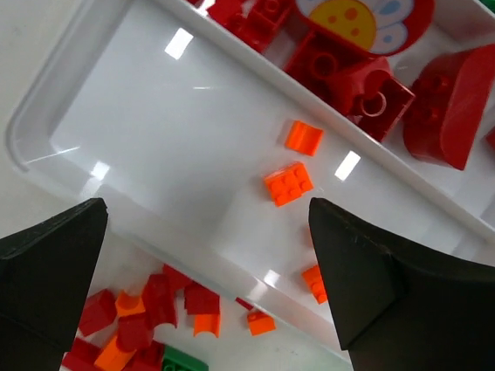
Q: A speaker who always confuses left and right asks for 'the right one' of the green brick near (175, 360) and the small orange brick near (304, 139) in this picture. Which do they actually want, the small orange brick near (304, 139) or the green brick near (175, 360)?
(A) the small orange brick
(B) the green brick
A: B
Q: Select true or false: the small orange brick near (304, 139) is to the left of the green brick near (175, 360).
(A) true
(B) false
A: B
